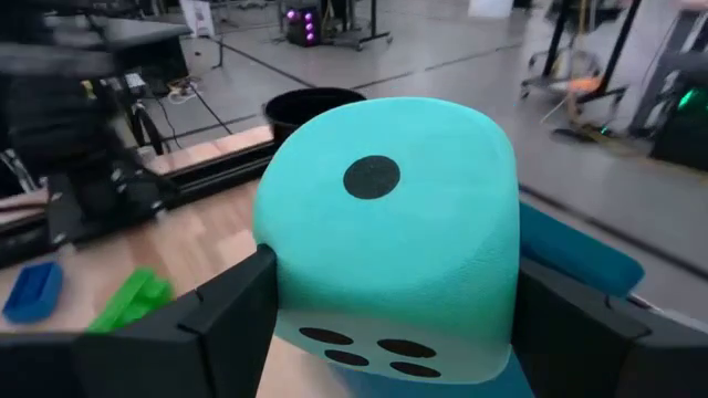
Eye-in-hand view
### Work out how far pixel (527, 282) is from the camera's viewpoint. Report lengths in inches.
3.4 inches

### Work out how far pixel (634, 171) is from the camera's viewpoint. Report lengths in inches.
87.1 inches

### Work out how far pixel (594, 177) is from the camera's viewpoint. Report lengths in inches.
85.8 inches

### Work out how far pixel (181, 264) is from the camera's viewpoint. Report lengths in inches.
16.4 inches

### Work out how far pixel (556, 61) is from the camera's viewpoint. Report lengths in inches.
134.1 inches

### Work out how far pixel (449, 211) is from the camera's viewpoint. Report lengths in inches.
3.5 inches

